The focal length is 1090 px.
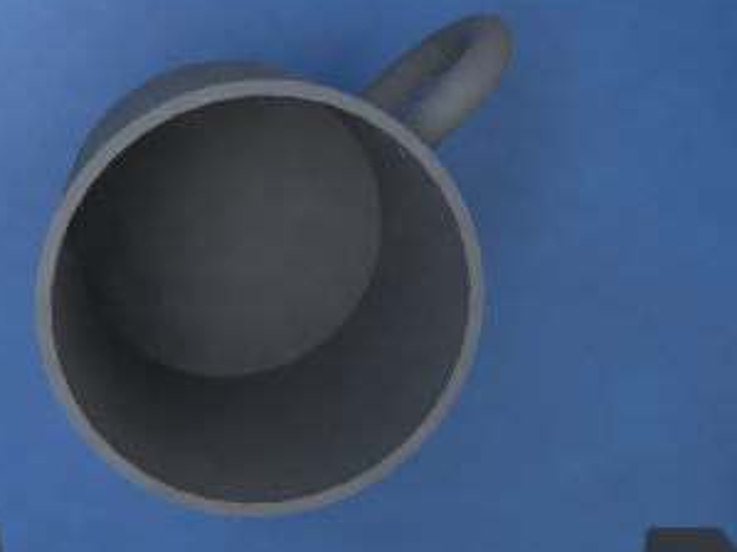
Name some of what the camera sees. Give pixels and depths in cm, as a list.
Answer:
- mug (269, 277): 30.5 cm

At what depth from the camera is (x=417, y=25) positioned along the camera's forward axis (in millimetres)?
301

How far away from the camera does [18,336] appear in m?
0.298

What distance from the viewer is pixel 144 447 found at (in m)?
0.237

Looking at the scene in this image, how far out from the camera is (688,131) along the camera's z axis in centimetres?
32.5

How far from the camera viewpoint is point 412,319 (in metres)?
0.267

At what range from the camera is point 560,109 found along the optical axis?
316 millimetres

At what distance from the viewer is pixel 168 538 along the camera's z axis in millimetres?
321

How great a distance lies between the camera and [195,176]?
29.4 cm
